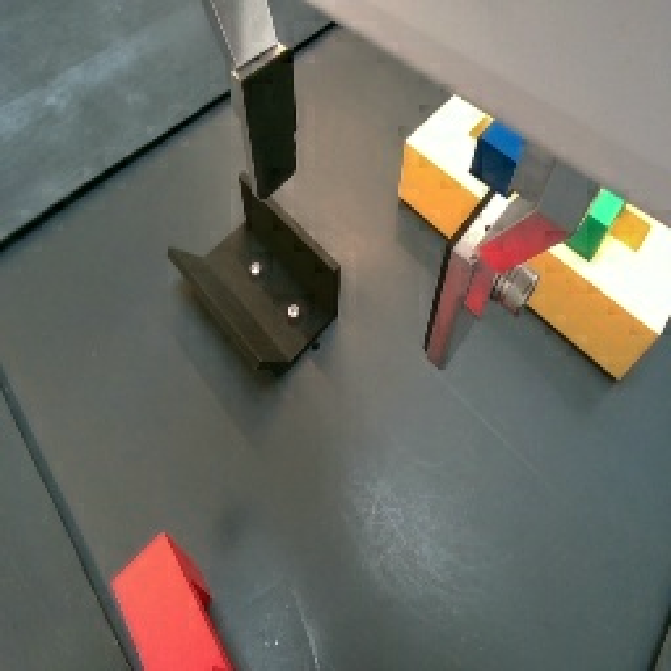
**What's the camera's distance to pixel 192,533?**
11.2 inches.

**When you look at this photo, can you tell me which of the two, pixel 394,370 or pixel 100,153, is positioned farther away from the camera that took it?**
Pixel 100,153.

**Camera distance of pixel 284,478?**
11.8 inches.

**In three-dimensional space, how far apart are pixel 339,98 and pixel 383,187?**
5.0 inches.

